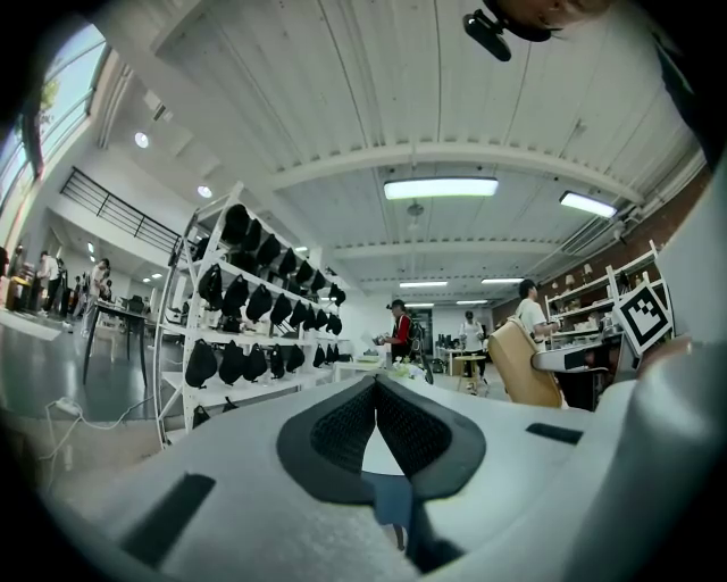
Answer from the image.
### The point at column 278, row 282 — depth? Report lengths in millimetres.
1468

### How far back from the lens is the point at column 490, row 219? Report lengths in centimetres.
230.7

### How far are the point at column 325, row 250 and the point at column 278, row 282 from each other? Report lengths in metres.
1.790

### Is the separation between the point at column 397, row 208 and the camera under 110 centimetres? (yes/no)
No.

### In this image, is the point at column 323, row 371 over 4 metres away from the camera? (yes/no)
No.

